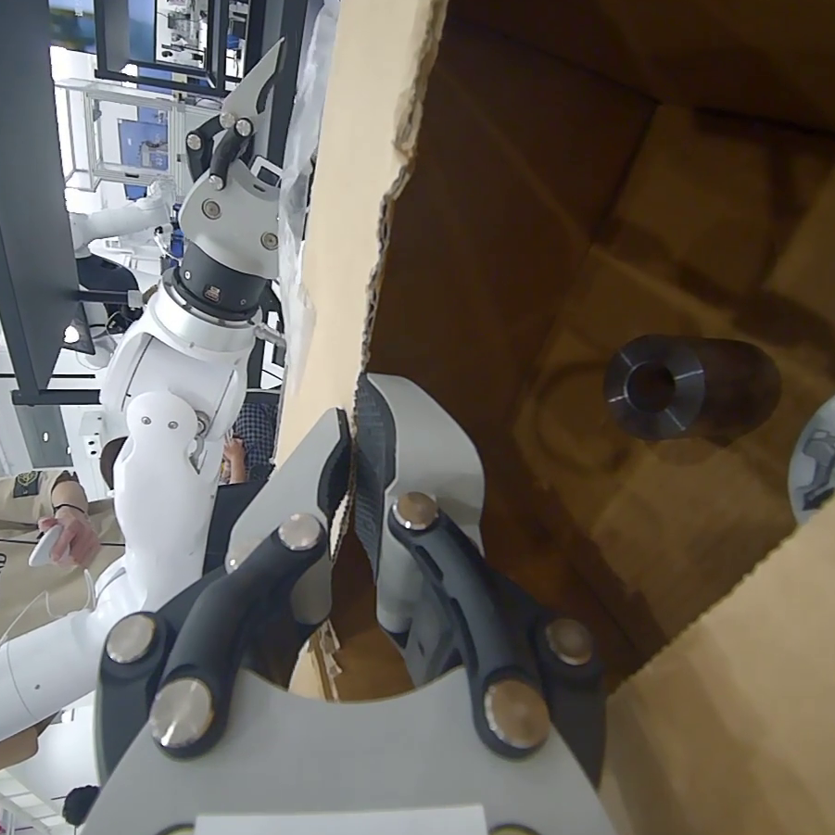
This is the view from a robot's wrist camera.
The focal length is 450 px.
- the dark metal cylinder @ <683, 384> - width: 3.6 cm
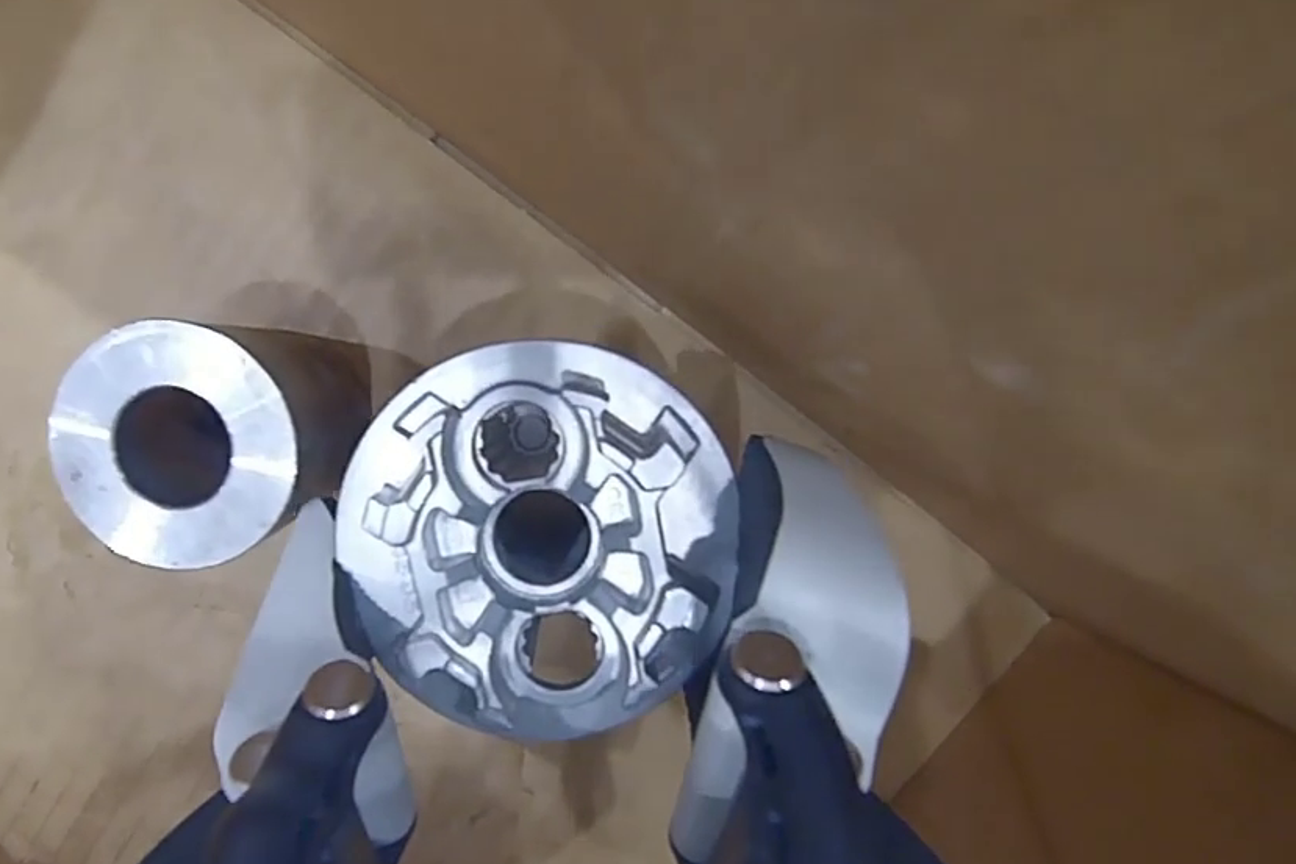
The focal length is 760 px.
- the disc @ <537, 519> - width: 5.4 cm
